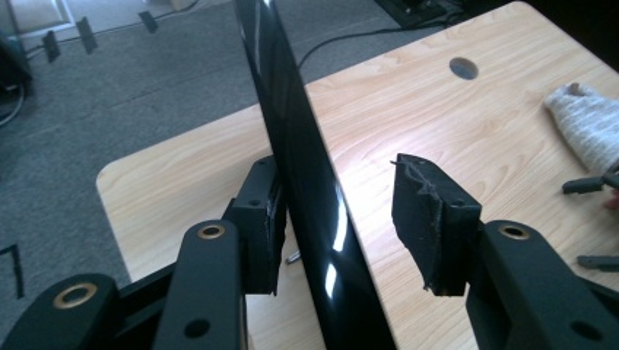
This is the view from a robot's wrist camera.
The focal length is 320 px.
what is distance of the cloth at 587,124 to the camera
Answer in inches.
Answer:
16.9
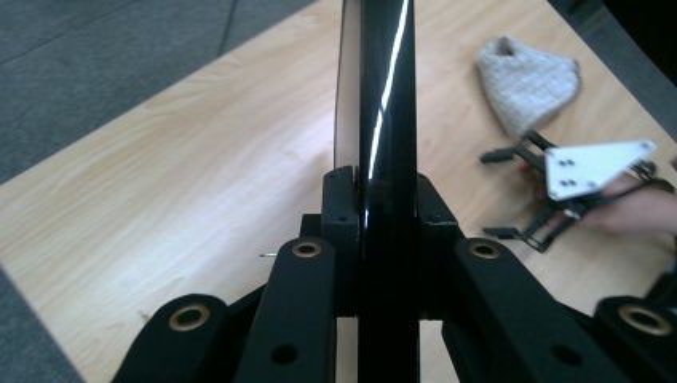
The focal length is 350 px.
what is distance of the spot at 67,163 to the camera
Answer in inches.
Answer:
15.0
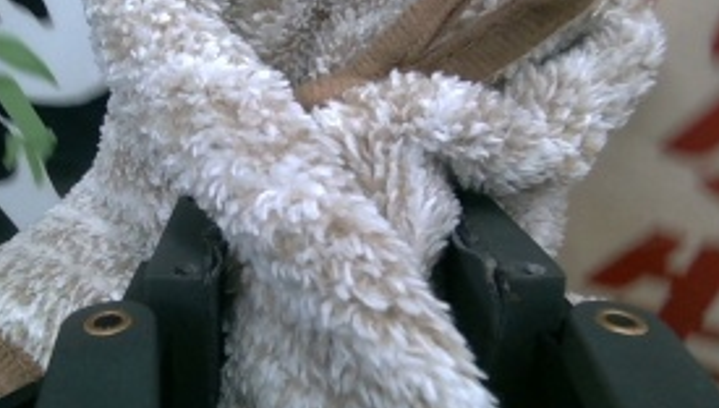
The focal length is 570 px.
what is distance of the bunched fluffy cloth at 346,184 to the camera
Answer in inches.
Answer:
3.1
